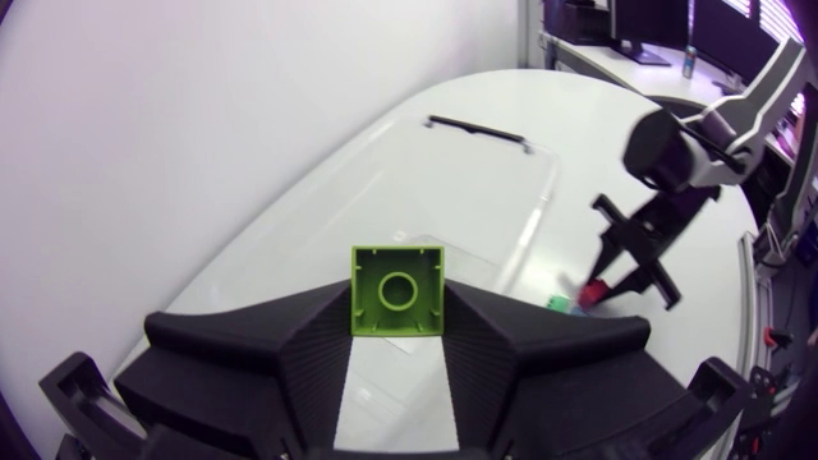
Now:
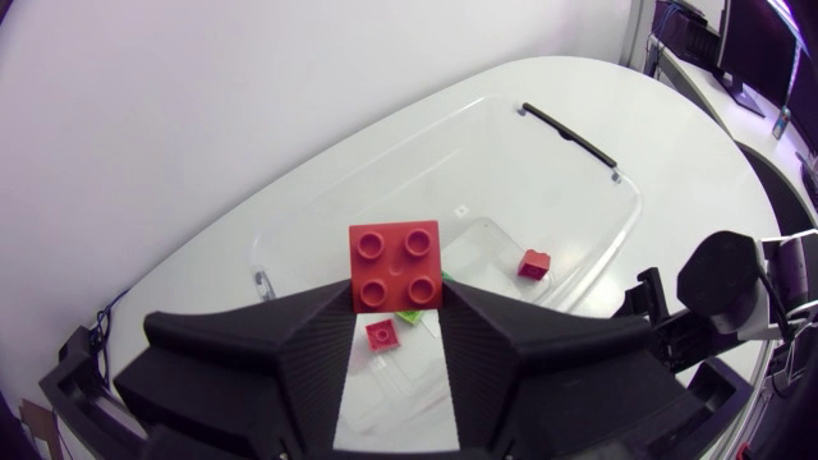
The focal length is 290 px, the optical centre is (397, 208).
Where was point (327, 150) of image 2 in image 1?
[262, 212]
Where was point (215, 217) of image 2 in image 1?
[169, 298]
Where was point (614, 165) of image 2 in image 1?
[521, 139]
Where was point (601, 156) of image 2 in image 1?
[508, 136]
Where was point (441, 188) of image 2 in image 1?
[374, 211]
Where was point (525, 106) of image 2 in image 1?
[432, 118]
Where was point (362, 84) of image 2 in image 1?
[283, 143]
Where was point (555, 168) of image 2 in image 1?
[471, 163]
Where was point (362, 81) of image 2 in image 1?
[282, 139]
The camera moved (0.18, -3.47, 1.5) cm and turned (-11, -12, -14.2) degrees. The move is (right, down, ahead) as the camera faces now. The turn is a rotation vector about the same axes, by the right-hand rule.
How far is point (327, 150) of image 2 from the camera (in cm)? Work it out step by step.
Match in image 1: (262, 212)
Lens distortion: too large to triangulate
Estimated depth ~ 52.9 cm
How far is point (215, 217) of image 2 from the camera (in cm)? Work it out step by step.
Match in image 1: (169, 298)
Lens distortion: too large to triangulate
Estimated depth ~ 48.9 cm
